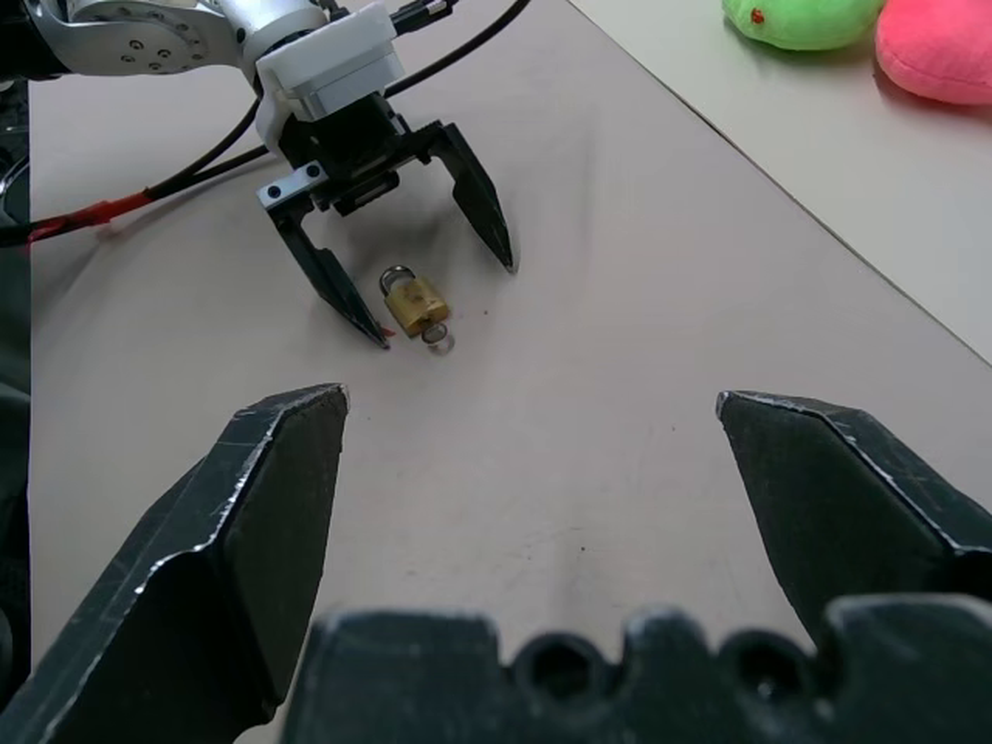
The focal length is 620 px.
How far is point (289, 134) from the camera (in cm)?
26.5
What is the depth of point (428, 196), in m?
0.325
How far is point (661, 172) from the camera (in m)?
0.323
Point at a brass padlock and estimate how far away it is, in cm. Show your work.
Position in the image: (414, 303)
Opposite edges: (392, 312), (431, 286)
Size in pixels = sqrt((431 - 392)^2 + (312 - 286)^2) = 47 px
Actual size: about 2.1 cm
Depth = focal length * actual size / size in pixels = 620 * 2.1 / 47 = 27.7 cm
